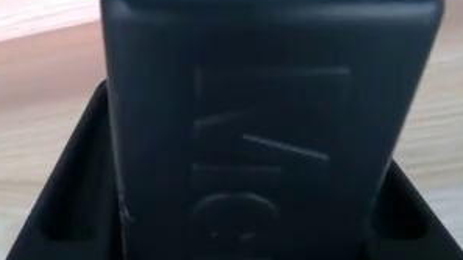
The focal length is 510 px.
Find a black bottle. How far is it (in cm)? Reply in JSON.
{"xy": [272, 0], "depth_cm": 5.1}
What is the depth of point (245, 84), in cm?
5.7
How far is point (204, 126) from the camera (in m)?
0.061
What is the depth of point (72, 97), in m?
0.427
